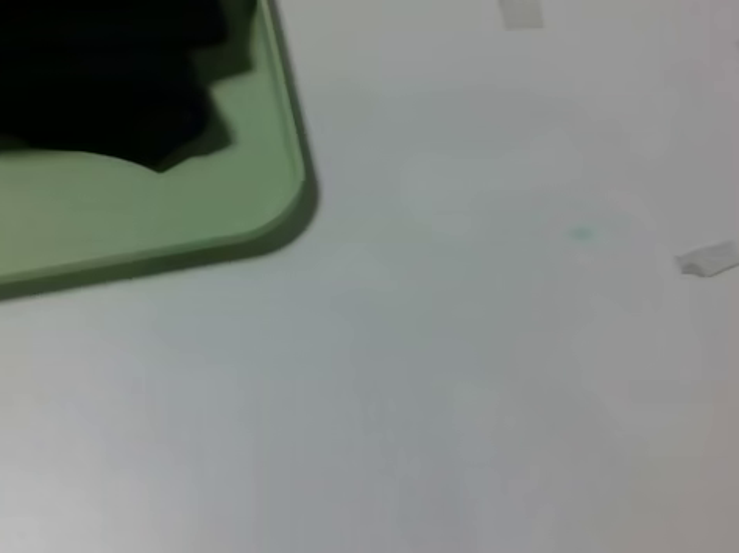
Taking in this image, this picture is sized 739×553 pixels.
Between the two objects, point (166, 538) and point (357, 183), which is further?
point (357, 183)

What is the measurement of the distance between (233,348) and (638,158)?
0.630 feet

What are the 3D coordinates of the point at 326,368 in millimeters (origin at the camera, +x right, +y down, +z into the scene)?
(-17, 35, 365)

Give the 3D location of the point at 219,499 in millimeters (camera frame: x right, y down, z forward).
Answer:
(-54, 80, 341)

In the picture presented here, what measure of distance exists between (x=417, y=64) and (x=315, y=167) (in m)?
0.074

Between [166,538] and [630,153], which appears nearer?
[166,538]

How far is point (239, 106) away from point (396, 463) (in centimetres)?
17.4

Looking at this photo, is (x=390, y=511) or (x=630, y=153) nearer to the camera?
(x=390, y=511)

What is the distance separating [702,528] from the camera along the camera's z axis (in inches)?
13.55

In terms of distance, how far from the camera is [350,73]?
1.427ft

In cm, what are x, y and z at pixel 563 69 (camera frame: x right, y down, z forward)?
(8.9, -9.5, 43.8)

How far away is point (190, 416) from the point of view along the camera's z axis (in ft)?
1.165

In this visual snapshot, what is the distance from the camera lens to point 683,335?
0.376 meters

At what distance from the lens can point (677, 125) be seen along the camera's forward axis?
424 millimetres

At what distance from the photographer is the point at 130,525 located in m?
0.336

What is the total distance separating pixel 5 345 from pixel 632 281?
0.817 ft

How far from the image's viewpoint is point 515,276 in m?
0.386

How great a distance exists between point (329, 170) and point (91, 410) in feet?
0.463

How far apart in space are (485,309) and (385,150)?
8.6 cm

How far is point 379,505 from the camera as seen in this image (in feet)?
1.122

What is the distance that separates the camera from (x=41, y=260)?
1.247 feet
